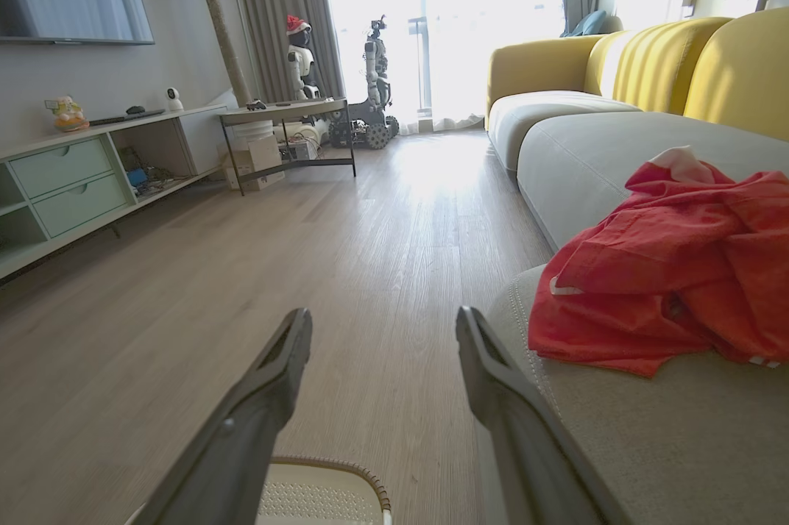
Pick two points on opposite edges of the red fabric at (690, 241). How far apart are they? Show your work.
Real size: about 15.2 cm
Edges: (690, 170), (690, 352)
Size in pixels = 352 - 170 = 182 px
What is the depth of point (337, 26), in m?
3.35
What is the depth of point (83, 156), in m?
1.45
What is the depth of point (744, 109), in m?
1.02
